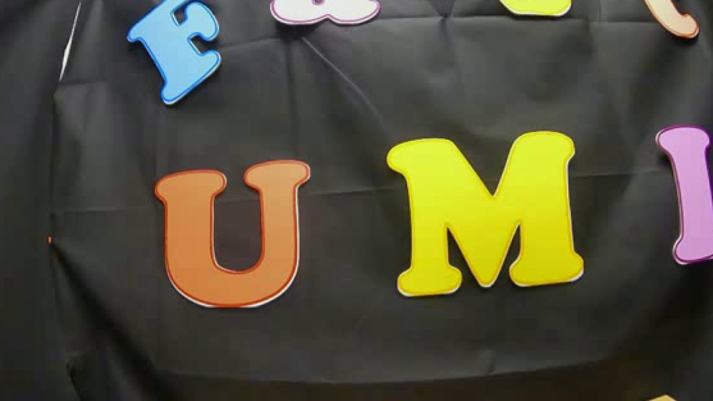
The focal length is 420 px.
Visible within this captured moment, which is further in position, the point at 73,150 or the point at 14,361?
the point at 73,150

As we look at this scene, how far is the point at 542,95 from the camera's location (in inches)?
26.47

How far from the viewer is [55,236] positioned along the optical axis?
2.018 feet

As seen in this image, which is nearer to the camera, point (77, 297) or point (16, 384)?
point (16, 384)

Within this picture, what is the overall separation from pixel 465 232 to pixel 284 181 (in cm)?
30.7

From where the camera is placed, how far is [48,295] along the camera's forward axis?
1.886 ft

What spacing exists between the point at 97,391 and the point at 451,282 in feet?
2.351

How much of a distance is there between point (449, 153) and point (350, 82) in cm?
21.7

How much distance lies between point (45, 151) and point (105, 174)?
15.8cm

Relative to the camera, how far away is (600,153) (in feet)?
2.151

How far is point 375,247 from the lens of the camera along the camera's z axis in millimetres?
644

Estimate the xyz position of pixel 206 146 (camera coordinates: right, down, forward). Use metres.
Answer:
(-0.260, -0.113, 0.679)

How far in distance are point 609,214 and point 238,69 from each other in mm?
740

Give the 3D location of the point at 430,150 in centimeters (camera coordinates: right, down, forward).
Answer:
(12.4, -9.3, 65.9)

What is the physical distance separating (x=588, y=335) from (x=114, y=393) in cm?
92.0

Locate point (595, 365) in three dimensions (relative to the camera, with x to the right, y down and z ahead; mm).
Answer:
(455, 310, 588)

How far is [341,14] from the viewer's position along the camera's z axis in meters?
0.710

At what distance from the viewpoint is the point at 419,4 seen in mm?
709

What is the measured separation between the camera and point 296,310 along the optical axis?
63.5 centimetres

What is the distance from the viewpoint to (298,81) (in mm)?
694
